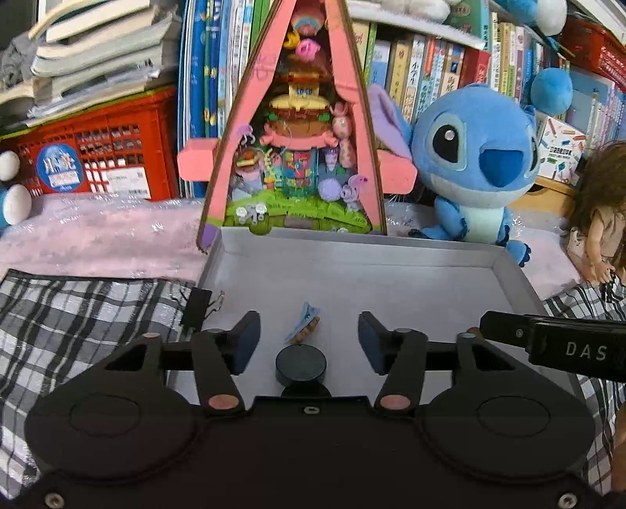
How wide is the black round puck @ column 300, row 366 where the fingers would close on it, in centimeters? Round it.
3 cm.
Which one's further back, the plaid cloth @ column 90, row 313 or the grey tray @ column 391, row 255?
The grey tray.
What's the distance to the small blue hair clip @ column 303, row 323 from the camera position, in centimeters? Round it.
21 cm.
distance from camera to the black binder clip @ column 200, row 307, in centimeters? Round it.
18 cm.
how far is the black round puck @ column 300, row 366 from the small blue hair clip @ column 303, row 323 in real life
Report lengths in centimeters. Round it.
4 cm.
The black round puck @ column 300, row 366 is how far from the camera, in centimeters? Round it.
17 cm.
